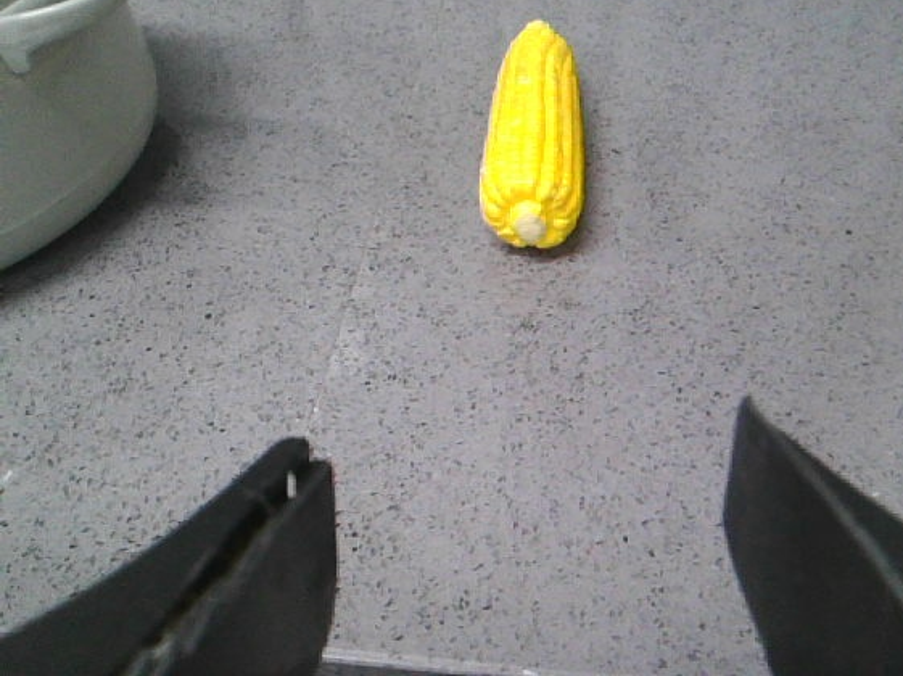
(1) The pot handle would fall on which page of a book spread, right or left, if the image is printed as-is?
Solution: Left
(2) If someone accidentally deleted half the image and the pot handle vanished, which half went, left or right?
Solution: Left
